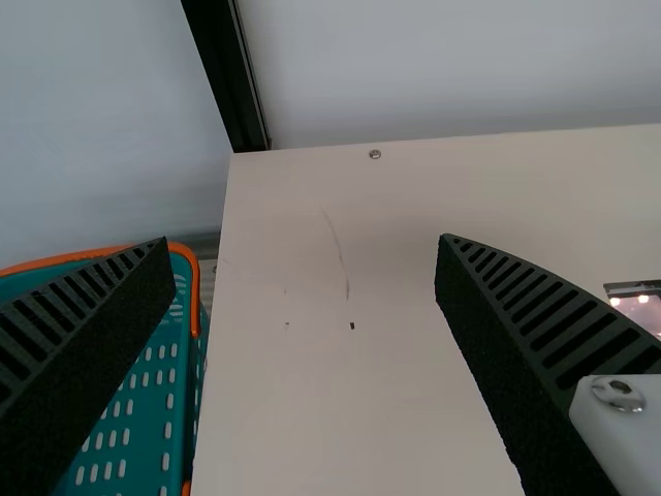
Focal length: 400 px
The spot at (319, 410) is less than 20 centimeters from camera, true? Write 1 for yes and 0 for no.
0

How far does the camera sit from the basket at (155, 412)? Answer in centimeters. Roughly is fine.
54 centimeters

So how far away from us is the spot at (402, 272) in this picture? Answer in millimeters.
382 millimeters

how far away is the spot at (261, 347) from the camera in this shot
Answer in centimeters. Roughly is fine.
35 centimeters

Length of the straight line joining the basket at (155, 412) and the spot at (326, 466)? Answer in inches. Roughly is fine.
13 inches

